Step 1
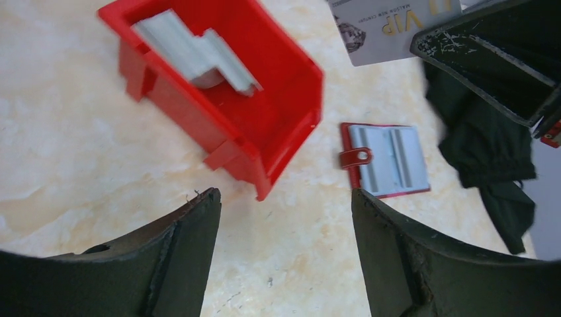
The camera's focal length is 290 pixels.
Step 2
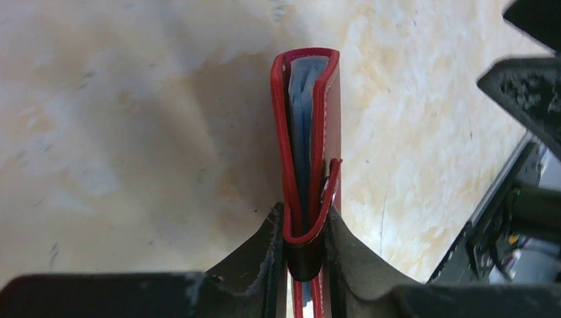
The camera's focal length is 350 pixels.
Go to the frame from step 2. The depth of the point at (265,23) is 16.9 centimetres.
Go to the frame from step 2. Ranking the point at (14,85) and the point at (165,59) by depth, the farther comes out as the point at (165,59).
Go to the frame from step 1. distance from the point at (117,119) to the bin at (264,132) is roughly 14.1 centimetres
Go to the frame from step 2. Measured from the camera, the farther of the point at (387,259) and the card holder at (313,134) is the point at (387,259).
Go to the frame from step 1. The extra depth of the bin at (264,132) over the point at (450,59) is 15.0 centimetres.
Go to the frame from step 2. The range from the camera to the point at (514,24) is 12.8 centimetres.
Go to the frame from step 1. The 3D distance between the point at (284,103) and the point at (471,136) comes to 34.1 centimetres.
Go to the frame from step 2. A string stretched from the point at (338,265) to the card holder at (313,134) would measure 4.3 centimetres.
